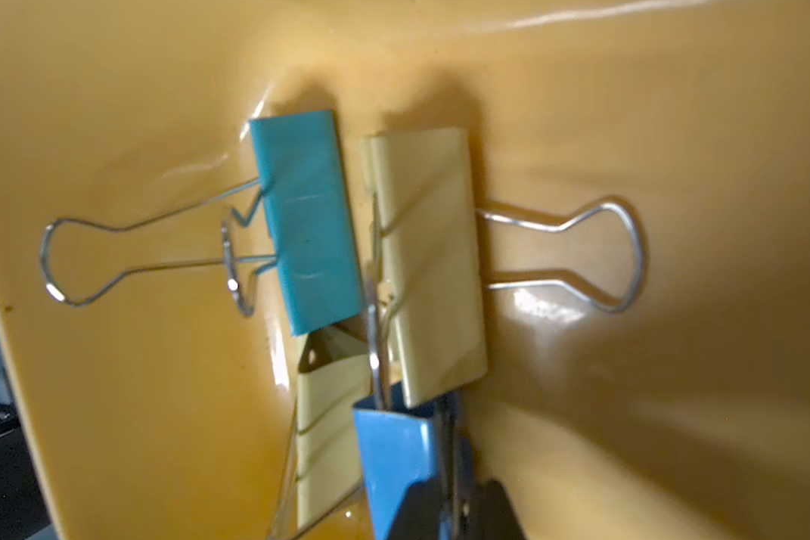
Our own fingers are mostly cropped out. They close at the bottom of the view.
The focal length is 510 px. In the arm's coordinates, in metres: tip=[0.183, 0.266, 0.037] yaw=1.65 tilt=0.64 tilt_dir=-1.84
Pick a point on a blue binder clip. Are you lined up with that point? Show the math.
Blue binder clip: pixel (395, 448)
Spot straight below the gripper: (525, 436)
Offset right in the image ≈ -0.018 m
Offset up in the image ≈ 0.004 m
Image right, in the arm's axes = (cos(yaw), sin(yaw)) = (cos(1.65), sin(1.65)) = (-0.079, 0.997)
Image up, in the arm's axes = (-sin(yaw), cos(yaw)) = (-0.997, -0.079)
Move = offset right × image right + offset up × image up = -0.018 × (-0.079, 0.997) + 0.004 × (-0.997, -0.079) = (-0.003, -0.018) m
Goal = tip + move = (0.183, 0.266) + (-0.003, -0.018) = (0.180, 0.248) m
Length of the move = √((-0.003)² + (-0.018)²) = 0.018 m
Lined up (within 0.02 m)? 0.018 < 0.02, so yes
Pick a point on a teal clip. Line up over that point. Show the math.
Teal clip: pixel (307, 220)
Spot straight below the gripper: (525, 436)
Offset right in the image ≈ -0.053 m
Offset up in the image ≈ 0.042 m
Image right, in the arm's axes = (cos(yaw), sin(yaw)) = (cos(1.65), sin(1.65)) = (-0.079, 0.997)
Image up, in the arm's axes = (-sin(yaw), cos(yaw)) = (-0.997, -0.079)
Move = offset right × image right + offset up × image up = -0.053 × (-0.079, 0.997) + 0.042 × (-0.997, -0.079) = (-0.038, -0.056) m
Goal = tip + move = (0.183, 0.266) + (-0.038, -0.056) = (0.145, 0.210) m
Length of the move = √((-0.038)² + (-0.056)²) = 0.068 m
Lined up before the move (within 0.02 m)? 0.068 ≥ 0.02, so no
